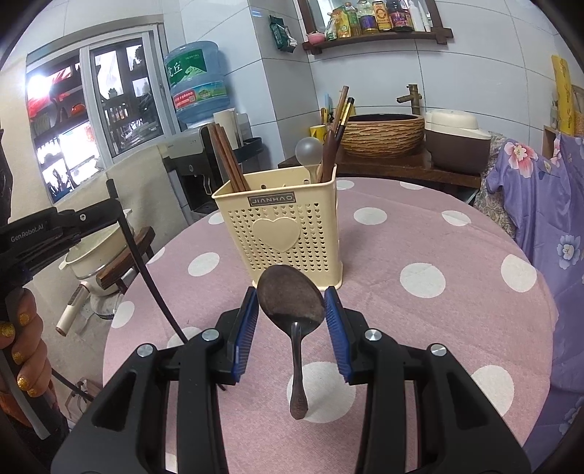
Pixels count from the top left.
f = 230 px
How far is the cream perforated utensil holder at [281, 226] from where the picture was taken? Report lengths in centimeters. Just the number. 25.5
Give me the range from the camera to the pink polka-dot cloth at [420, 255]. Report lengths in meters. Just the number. 0.315
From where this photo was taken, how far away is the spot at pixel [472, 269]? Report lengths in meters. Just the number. 0.255
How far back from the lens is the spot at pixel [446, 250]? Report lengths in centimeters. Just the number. 30.5
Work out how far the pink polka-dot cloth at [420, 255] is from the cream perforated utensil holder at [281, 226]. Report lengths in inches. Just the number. 9.0
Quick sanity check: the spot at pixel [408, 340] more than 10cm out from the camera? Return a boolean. true
